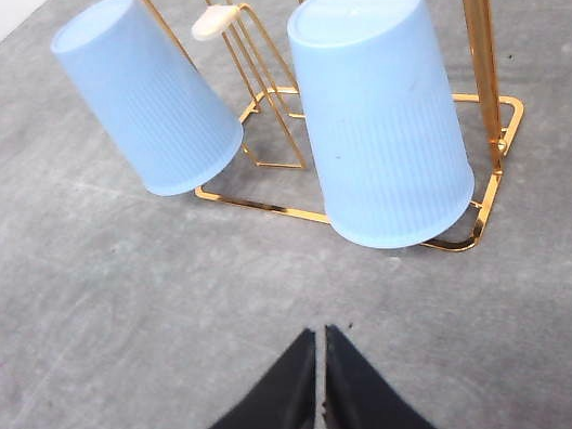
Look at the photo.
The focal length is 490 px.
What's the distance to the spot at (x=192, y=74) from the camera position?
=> Roughly 31.7 centimeters.
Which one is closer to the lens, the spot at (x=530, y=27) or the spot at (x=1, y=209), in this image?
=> The spot at (x=530, y=27).
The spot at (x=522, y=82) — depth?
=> Roughly 33.8 centimeters.
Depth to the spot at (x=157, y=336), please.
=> Roughly 32.6 centimeters.
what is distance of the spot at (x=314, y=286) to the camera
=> Roughly 30.2 centimeters.
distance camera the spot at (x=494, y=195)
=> Roughly 29.0 centimeters.
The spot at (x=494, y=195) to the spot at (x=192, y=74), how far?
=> Roughly 20.2 centimeters.
